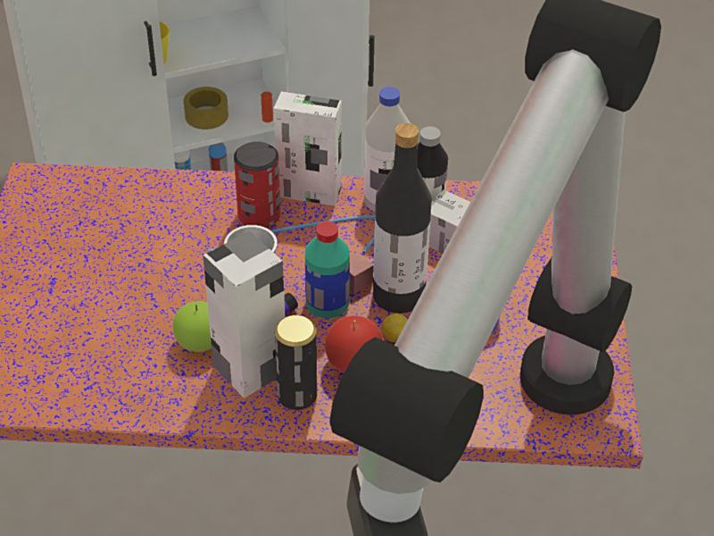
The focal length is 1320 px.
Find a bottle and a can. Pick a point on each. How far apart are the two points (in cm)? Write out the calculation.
Bottle: pixel (327, 272), depth ≈ 180.6 cm
Can: pixel (296, 362), depth ≈ 167.7 cm
Offset across the image ≈ 11.9 cm
Depth offset = 180.6 - 167.7 = 12.9 cm
Straight-line distance = √(offset across the image² + depth offset²) = √(11.9² + 12.9²) = 17.6 cm
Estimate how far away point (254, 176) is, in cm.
192.4
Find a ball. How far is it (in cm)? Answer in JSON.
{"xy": [394, 326], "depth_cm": 181.1}
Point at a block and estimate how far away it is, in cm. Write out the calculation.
Pixel: (360, 272)
Opposite edges: (361, 255), (361, 288)
Size in the image = 288 - 255 = 33 px
True size ≈ 4.8 cm
Distance from the camera = focal length × true size / size in the image = 1320 × 4.8 / 33 = 192.0 cm
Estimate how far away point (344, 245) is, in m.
1.814
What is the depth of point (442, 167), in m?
1.944
